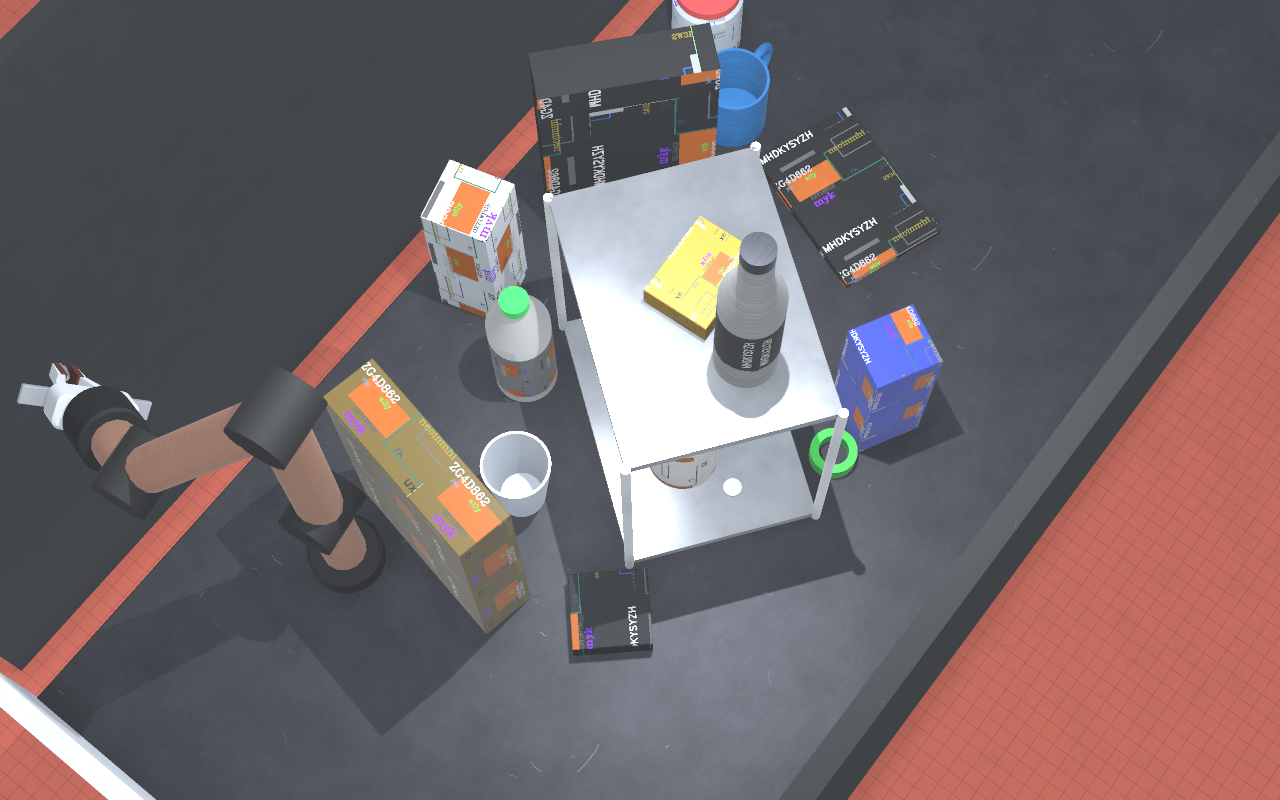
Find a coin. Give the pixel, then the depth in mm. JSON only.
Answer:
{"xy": [732, 487], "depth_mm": 1983}

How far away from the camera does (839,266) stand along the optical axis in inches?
81.57

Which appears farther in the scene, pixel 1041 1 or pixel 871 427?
pixel 1041 1

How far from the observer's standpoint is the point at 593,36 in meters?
3.109

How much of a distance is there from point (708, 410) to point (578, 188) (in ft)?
1.393

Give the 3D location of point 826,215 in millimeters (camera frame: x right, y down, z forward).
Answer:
(207, -205, 2094)

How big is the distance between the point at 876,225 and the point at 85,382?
33.82 inches

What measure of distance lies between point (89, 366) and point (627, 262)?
3.042ft

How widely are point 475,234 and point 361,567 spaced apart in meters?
0.363

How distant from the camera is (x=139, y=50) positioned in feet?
6.677

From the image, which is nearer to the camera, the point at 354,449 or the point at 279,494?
the point at 354,449

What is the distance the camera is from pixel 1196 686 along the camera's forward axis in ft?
8.974

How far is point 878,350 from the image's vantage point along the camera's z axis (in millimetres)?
1842

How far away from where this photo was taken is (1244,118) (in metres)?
2.146

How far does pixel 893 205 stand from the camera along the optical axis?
82.57 inches

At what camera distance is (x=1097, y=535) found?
281.6 cm

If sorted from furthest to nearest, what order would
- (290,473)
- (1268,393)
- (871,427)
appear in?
1. (1268,393)
2. (871,427)
3. (290,473)

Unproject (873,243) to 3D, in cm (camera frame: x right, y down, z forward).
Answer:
(25.7, -17.3, 208.1)
